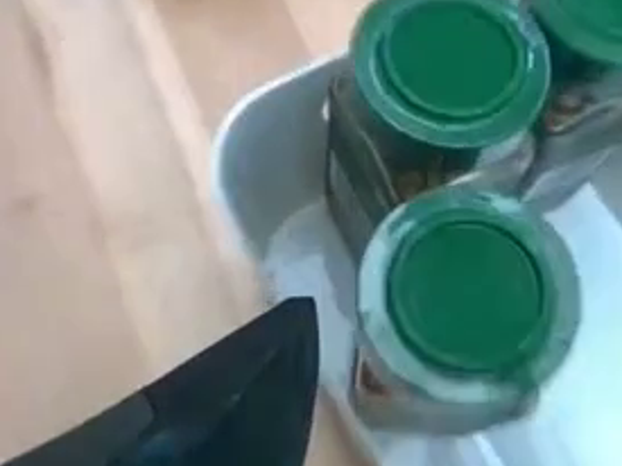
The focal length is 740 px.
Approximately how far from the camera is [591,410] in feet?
0.75

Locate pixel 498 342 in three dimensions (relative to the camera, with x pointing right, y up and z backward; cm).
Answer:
(3.3, -1.9, -12.6)

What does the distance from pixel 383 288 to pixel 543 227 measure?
32 mm

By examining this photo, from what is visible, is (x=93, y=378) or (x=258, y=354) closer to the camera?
(x=258, y=354)

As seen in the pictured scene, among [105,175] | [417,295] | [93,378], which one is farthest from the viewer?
[105,175]

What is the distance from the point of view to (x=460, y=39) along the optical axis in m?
0.15

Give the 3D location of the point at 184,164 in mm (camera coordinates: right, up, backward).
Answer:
(-42, 24, -260)

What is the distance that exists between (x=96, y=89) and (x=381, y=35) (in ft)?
0.49

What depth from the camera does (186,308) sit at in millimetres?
243

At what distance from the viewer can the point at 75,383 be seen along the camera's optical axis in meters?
0.23

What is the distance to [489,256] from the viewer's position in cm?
13.1

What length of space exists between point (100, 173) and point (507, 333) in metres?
0.17

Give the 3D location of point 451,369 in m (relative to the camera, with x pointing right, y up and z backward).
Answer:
(0.025, -0.024, -0.125)

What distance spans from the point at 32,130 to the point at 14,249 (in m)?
0.04

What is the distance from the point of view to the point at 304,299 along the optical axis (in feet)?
0.34

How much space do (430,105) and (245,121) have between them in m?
0.07

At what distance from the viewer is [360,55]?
148 mm

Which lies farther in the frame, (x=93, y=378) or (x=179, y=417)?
(x=93, y=378)

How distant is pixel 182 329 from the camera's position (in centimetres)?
24.0

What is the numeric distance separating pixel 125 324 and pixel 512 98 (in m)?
0.15

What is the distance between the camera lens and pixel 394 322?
129mm

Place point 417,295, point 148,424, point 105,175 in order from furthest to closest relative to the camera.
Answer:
point 105,175, point 417,295, point 148,424

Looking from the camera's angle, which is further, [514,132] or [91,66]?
[91,66]
